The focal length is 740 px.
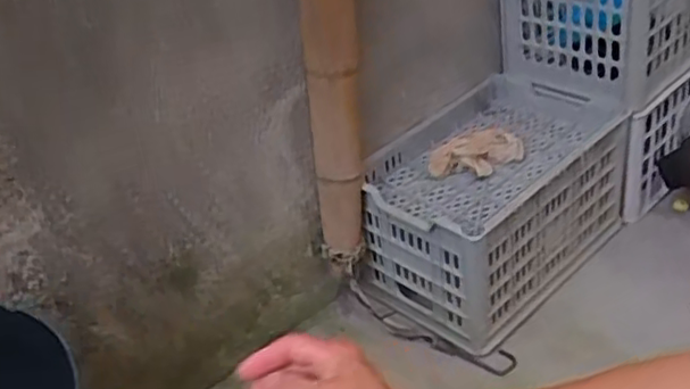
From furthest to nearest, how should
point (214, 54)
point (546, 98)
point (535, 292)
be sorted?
point (546, 98) → point (535, 292) → point (214, 54)

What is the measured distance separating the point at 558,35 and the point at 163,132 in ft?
2.519

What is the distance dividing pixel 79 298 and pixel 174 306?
172 mm

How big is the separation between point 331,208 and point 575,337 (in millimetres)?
520

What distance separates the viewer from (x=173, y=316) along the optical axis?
1117 millimetres

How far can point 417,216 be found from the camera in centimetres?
121.2

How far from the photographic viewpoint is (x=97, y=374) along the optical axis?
3.435ft

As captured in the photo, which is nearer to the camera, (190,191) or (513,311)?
(190,191)

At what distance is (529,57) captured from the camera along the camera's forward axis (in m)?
1.440

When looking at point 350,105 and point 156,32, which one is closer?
point 156,32

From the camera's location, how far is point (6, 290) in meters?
0.898

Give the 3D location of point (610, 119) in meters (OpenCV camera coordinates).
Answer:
(0.462, -0.129, 1.296)

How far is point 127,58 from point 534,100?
32.67 inches

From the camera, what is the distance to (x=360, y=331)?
1.297 meters

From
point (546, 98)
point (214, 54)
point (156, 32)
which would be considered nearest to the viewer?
point (156, 32)

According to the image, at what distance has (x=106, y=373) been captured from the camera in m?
1.054

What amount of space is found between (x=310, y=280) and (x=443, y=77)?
1.449 feet

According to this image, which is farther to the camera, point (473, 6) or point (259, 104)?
point (473, 6)

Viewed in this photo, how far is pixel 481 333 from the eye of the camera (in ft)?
4.031

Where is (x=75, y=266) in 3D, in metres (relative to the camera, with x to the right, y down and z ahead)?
(-0.348, 0.093, 0.954)

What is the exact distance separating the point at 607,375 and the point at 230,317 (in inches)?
32.29

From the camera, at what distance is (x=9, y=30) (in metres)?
0.778

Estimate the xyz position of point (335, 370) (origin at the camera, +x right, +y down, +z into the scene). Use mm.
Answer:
(-6, 118, 499)
